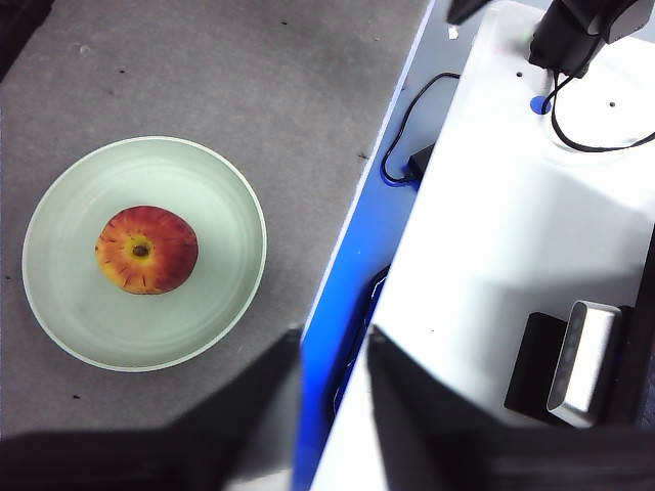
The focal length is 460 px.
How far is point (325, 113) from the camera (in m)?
0.450
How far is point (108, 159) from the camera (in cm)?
40.8
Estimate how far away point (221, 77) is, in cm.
45.7
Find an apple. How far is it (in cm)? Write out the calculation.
Pixel: (146, 248)
Edge pixels: (127, 291), (167, 210)
Size in pixels = √((167 - 127)² + (291 - 210)²) = 90 px
Physical size ≈ 7.3 cm
Distance = focal length × physical size / size in pixels = 460 × 7.3 / 90 = 37.3 cm
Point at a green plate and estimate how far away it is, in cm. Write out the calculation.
Pixel: (117, 329)
Edge pixels: (23, 253), (265, 253)
Size in pixels = 265 - 23 = 242 px
Physical size ≈ 19.9 cm
Distance = focal length × physical size / size in pixels = 460 × 19.9 / 242 = 37.8 cm
